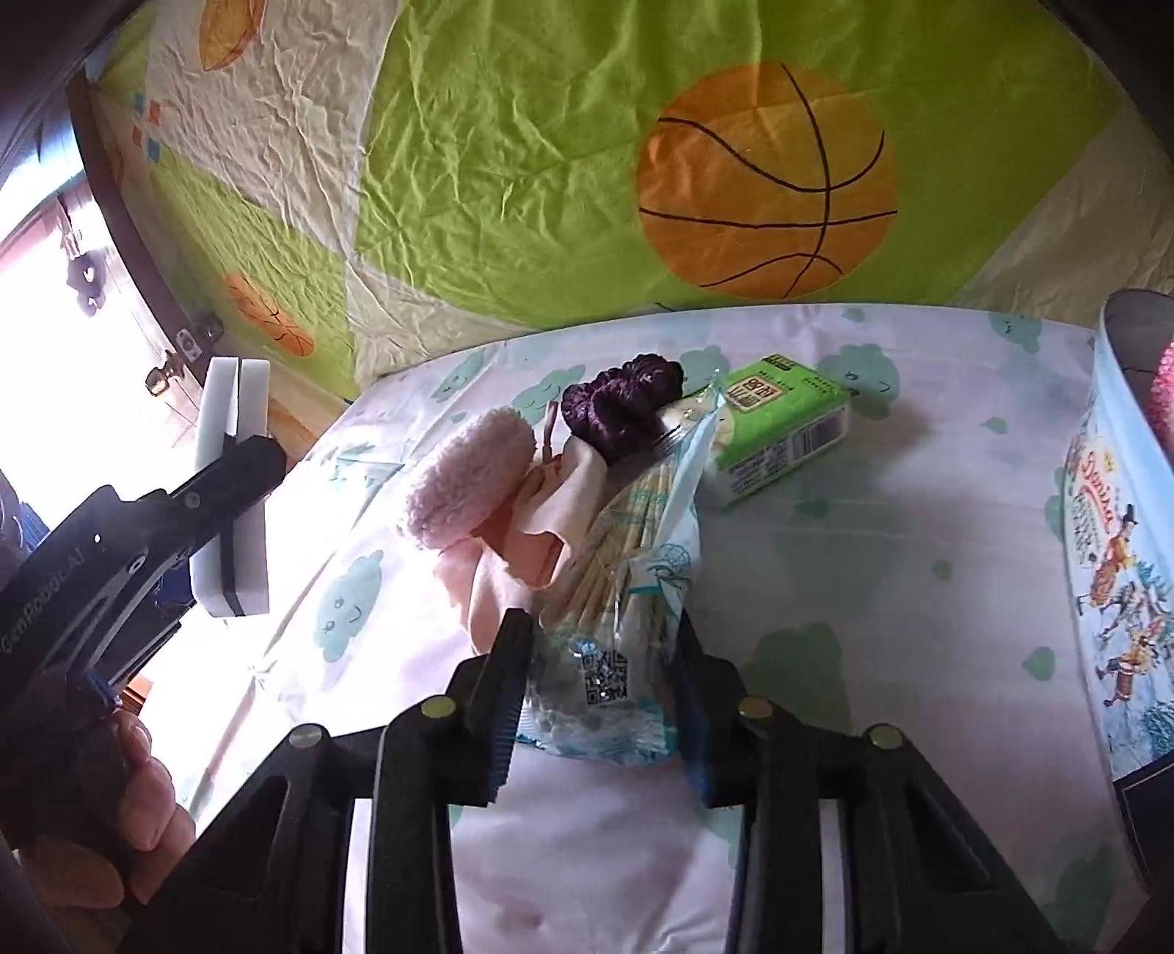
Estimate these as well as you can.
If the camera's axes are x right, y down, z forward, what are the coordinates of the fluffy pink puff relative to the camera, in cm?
(-4.8, -1.1, 17.2)

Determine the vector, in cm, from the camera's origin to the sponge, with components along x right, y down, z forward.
(-10.2, 1.7, 10.5)

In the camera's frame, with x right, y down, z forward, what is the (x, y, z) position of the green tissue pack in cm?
(7.1, -3.2, 15.3)

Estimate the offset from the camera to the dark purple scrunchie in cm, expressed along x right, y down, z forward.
(1.3, -4.2, 18.3)

